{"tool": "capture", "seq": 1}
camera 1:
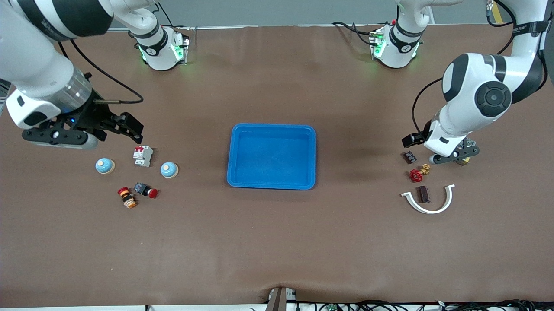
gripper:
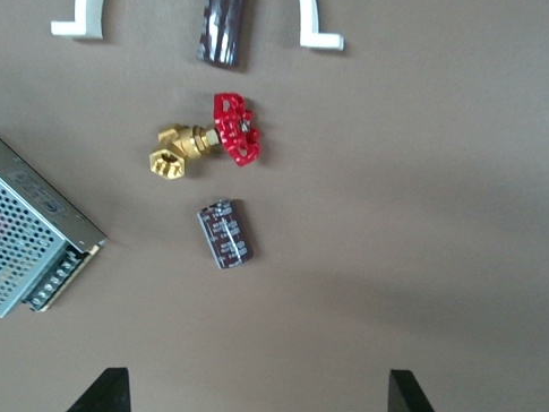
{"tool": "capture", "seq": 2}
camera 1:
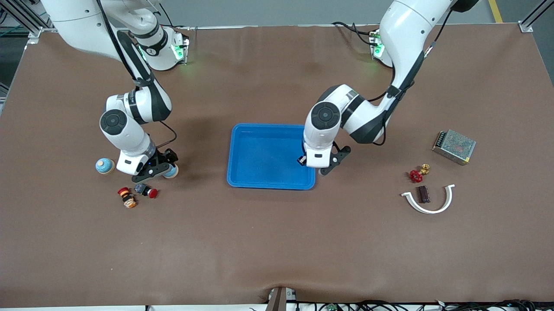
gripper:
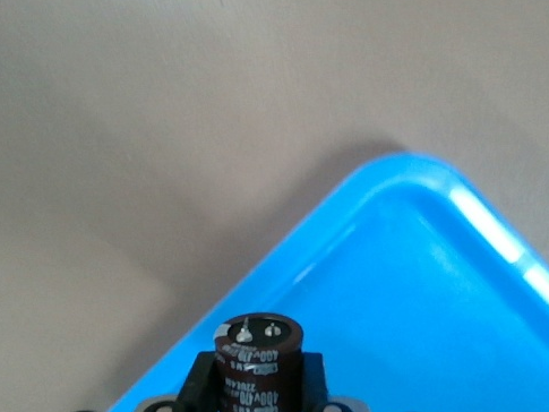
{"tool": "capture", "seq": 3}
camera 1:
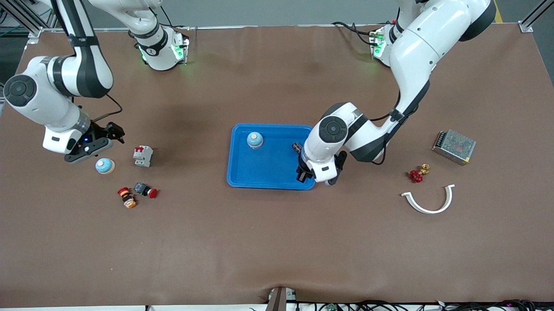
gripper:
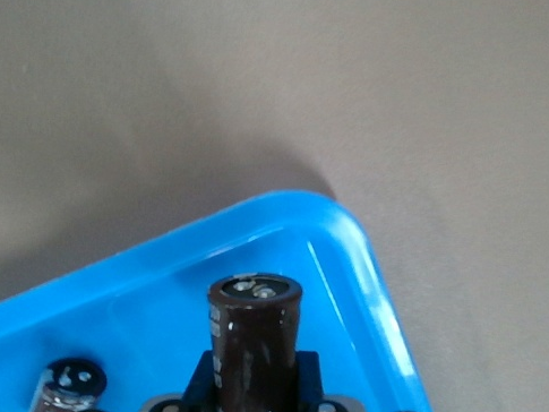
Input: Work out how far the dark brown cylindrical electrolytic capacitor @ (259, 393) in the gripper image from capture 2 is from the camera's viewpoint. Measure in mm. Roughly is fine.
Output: Estimated at 139 millimetres.
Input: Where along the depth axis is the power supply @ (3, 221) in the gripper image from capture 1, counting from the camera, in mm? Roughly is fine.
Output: It's 339 millimetres away.
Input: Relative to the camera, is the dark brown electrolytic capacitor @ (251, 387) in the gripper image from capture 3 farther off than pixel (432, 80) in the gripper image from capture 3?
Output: No
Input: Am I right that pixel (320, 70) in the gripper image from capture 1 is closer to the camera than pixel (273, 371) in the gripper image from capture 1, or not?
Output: Yes
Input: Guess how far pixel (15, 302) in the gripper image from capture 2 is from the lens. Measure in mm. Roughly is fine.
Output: Maybe 250 millimetres.
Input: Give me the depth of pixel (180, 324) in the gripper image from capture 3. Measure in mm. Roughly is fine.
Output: It's 219 millimetres away.
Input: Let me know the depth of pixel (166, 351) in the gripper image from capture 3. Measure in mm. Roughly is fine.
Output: 222 millimetres, roughly.
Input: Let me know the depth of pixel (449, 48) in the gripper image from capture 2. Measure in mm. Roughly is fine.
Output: The depth is 212 millimetres.
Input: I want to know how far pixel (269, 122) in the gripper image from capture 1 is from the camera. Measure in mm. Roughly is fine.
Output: Close to 328 millimetres.
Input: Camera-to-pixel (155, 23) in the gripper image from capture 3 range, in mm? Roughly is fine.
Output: It's about 191 millimetres away.
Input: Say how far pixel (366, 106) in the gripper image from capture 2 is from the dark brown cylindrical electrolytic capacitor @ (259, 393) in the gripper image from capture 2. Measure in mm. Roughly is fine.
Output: Estimated: 145 millimetres.
